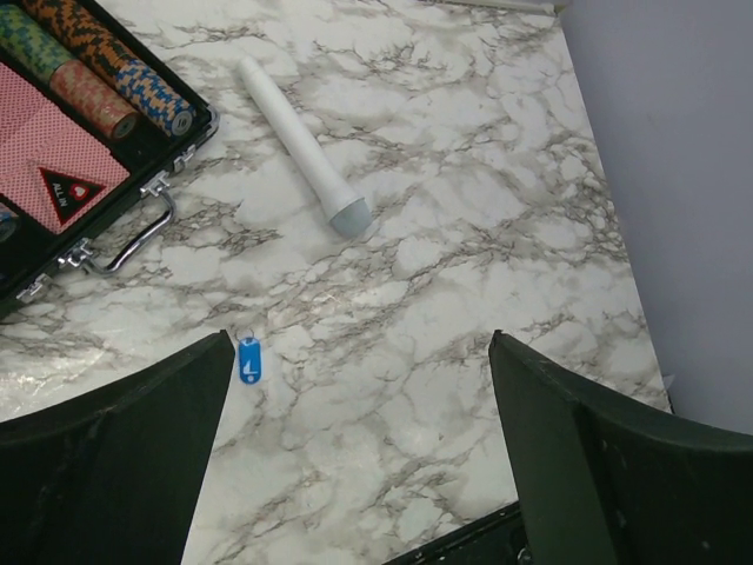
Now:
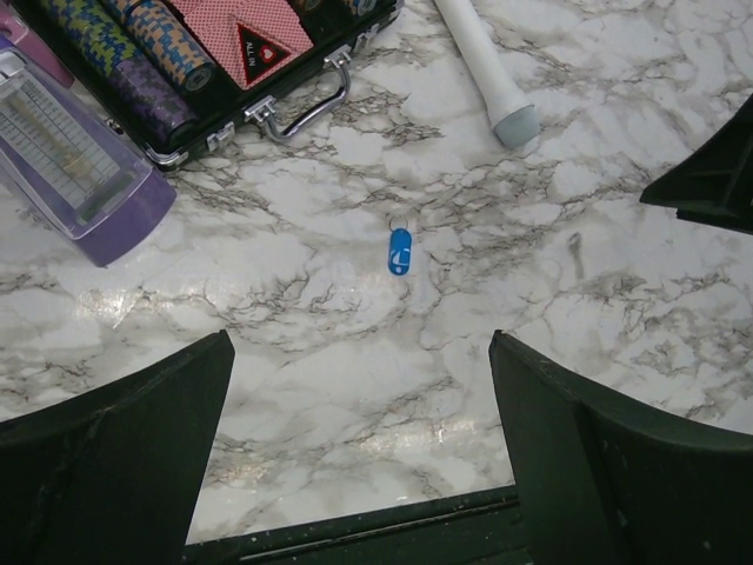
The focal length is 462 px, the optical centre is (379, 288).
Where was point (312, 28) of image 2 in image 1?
[125, 157]
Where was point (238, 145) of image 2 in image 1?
[61, 286]
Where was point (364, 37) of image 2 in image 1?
[181, 160]
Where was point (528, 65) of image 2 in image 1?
[361, 151]
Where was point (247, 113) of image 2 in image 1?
[61, 260]
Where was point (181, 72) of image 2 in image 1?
out of view
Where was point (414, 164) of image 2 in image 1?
[255, 269]
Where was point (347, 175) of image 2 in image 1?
[186, 295]
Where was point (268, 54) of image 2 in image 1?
[81, 192]
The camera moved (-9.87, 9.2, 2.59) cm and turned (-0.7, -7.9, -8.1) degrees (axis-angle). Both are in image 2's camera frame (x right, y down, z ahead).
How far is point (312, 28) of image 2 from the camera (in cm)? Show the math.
Same point in image 1: (125, 157)
Lens distortion: small
With the camera's turn undone = (125, 157) rotated by (0.7, 7.9, 8.1) degrees = (221, 131)
Shift in y = 131 - 28 = 103 px
Pixels from centre = 131 - 288 = -157 px
Depth = (focal length · move down - pixels from centre · move ahead) / shift = (462 · 9.2 - (-157) · 2.59) / 103 = (4250.4 - (-406.63)) / 103 = 4657.03 / 103 = 45.2 cm
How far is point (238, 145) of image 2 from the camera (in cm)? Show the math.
Same point in image 1: (61, 286)
Lens distortion: small
With the camera's turn undone = (61, 286) rotated by (0.7, 7.9, 8.1) degrees = (150, 244)
Shift in y = 244 - 145 = 99 px
Pixels from centre = 244 - 288 = -44 px
Depth = (focal length · move down - pixels from centre · move ahead) / shift = (462 · 9.2 - (-44) · 2.59) / 99 = (4250.4 - (-113.96)) / 99 = 4364.36 / 99 = 44.1 cm
